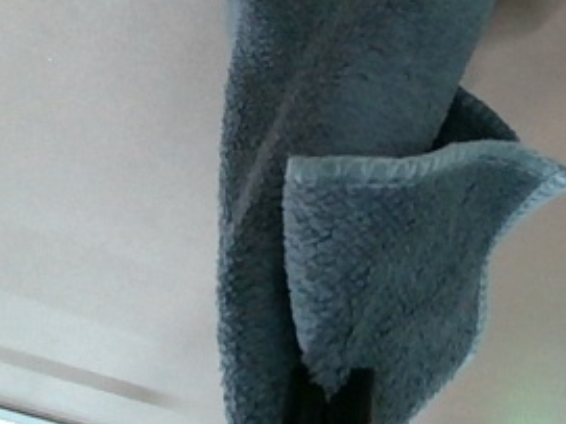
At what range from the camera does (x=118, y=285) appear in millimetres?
533

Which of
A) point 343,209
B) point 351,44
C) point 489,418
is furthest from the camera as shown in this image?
point 489,418

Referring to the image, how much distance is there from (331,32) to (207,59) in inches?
6.70

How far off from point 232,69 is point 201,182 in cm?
24.6

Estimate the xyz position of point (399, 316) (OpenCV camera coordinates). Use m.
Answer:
(0.023, 0.020, 0.159)

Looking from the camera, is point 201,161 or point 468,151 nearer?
point 468,151

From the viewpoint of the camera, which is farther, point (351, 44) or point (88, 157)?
point (88, 157)

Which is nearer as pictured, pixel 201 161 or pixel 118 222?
pixel 201 161

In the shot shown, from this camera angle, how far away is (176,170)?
1.352 feet

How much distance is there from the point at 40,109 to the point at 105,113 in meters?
0.03

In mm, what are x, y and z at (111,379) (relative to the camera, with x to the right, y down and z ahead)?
(-132, 129, 679)

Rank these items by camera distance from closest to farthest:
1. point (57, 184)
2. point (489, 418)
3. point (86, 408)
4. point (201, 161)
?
point (201, 161) → point (57, 184) → point (489, 418) → point (86, 408)

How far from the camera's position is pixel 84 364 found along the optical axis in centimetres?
66.0

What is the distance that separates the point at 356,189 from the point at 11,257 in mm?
414

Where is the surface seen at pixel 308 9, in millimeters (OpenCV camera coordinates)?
(5, -44, 173)

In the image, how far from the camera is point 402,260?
6.12 inches

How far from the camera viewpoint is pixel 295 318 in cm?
15.6

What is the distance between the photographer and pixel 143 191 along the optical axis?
43.3cm

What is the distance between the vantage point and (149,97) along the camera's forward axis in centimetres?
36.3

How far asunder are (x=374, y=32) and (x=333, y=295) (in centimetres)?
5.8

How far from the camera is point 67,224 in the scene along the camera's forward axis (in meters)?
0.48

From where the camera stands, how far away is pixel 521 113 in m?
0.33

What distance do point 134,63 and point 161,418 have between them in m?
0.47
